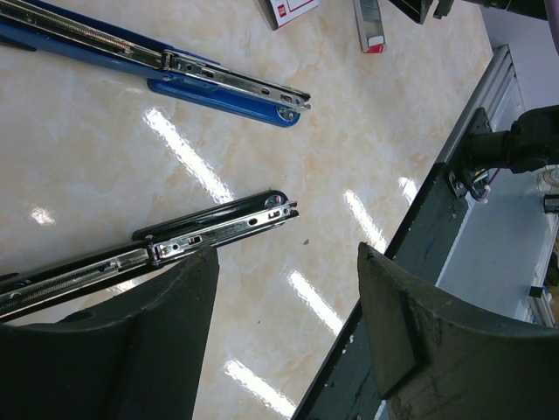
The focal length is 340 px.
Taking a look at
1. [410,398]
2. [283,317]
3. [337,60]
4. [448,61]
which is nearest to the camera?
[410,398]

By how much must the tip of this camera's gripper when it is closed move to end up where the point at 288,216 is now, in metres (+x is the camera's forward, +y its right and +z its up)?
(0.173, 0.003, 0.013)

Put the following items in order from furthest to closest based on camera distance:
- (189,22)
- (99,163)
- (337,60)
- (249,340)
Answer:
(337,60) > (249,340) > (189,22) > (99,163)

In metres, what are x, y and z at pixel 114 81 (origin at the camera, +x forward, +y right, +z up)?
(0.250, -0.125, 0.095)

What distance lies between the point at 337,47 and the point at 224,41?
0.155m

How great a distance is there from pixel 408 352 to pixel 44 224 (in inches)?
9.38

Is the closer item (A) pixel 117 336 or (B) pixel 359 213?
(A) pixel 117 336

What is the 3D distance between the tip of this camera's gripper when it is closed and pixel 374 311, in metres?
0.047

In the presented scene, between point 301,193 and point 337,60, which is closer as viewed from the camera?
point 301,193

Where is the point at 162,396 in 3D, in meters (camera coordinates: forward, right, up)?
(0.087, -0.031, -0.048)

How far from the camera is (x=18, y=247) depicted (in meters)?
0.216

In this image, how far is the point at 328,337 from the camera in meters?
0.400

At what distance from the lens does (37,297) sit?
203 mm

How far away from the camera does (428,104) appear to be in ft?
1.749

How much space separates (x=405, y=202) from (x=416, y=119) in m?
0.128

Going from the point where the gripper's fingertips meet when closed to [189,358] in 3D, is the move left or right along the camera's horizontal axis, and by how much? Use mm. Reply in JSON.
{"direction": "left", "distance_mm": 31}

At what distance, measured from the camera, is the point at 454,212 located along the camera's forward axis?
580 millimetres

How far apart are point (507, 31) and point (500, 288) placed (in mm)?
545

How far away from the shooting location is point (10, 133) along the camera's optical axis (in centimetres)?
21.3

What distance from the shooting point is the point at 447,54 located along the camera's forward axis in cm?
57.2

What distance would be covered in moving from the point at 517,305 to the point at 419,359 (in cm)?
89.1

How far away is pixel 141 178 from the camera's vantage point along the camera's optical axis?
0.864 ft

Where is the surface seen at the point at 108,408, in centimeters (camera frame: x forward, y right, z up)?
(6.7, -3.5, -3.9)

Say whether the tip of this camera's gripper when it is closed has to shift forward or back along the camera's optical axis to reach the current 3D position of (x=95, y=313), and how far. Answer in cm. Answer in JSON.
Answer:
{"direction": "back", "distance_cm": 7.2}

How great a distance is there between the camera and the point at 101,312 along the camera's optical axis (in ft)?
0.254

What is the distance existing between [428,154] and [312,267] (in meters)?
0.292

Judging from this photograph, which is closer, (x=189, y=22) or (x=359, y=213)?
(x=189, y=22)
